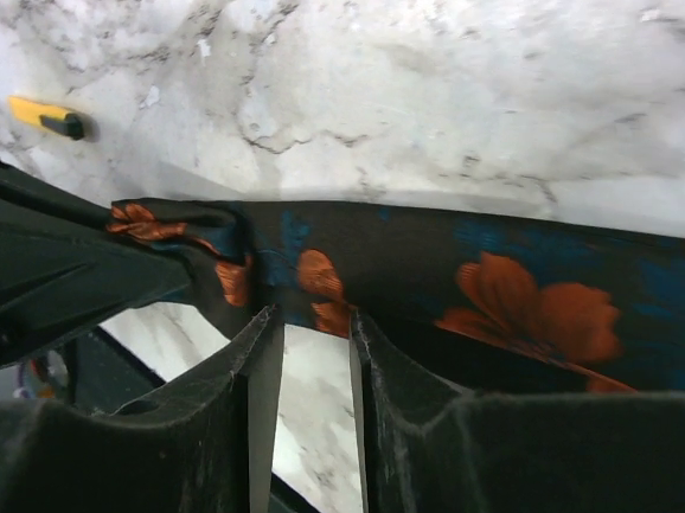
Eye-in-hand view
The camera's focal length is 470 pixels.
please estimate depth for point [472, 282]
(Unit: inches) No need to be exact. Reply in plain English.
The range from the camera to point [472, 282] is 5 inches.
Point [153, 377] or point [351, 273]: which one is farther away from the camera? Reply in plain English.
Looking at point [153, 377] and point [351, 273], the one further back is point [153, 377].
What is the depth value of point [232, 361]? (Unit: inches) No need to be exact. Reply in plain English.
Along the camera's viewing axis, point [232, 361] is 4 inches out.
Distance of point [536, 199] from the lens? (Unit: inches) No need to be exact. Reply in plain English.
From the lens, point [536, 199] is about 4 inches away.
